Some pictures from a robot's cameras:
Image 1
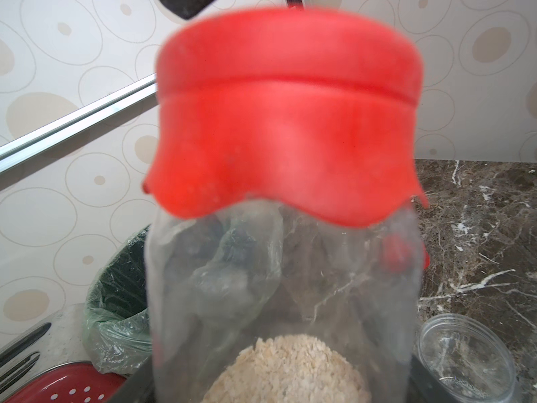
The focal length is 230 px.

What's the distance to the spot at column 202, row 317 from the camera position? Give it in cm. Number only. 6.6
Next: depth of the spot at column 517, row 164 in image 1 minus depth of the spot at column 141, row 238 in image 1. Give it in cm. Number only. 9.1
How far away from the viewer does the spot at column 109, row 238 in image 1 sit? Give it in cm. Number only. 51.2
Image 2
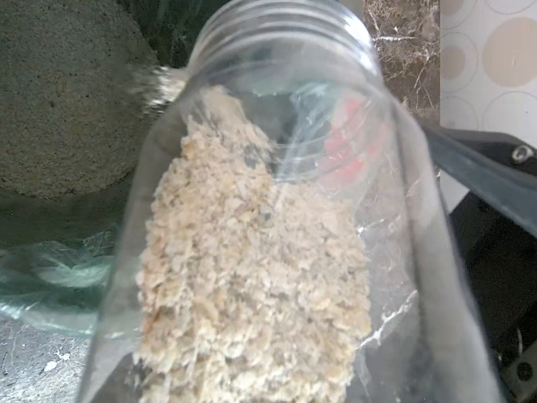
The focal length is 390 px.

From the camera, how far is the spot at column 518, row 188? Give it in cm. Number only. 10.7
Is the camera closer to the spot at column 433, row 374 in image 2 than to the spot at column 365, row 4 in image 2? yep
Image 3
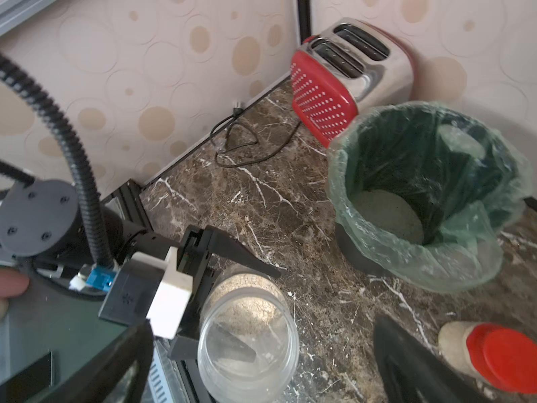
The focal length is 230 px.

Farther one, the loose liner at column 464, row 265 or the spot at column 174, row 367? spot at column 174, row 367
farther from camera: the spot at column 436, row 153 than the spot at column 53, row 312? nope
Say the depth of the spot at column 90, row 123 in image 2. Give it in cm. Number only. 33.0
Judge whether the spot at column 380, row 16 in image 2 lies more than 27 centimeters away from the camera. yep
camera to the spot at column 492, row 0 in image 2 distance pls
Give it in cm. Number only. 61.9
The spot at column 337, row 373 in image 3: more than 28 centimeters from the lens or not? yep
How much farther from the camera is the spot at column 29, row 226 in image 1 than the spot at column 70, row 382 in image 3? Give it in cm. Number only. 37.4
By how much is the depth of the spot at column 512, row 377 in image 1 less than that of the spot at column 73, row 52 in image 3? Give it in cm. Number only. 22.4
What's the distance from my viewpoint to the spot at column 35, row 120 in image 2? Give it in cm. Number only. 30.4
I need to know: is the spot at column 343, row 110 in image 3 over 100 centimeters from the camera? nope
